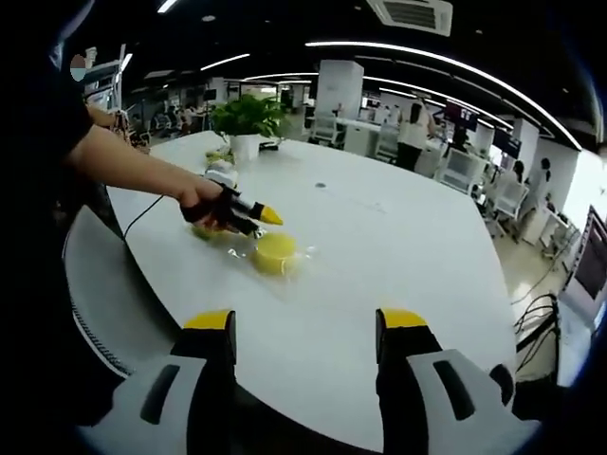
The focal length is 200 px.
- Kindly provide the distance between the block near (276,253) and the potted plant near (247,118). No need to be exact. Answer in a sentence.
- The distance of the block near (276,253) from the potted plant near (247,118) is about 67 cm.
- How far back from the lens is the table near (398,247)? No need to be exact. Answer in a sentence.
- The estimated depth of the table near (398,247) from the camera is 44 cm.
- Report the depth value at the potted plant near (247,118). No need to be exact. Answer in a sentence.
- The potted plant near (247,118) has a depth from the camera of 75 cm.
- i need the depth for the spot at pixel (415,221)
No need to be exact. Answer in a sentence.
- The spot at pixel (415,221) has a depth from the camera of 55 cm.
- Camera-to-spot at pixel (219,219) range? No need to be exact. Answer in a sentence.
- By my estimate, the spot at pixel (219,219) is 37 cm from the camera.
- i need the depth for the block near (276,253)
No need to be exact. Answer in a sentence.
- From the lens, the block near (276,253) is about 35 cm away.
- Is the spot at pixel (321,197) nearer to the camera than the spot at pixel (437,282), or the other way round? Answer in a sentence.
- The spot at pixel (437,282) and the spot at pixel (321,197) differ in depth, and the closer of them is the spot at pixel (437,282).
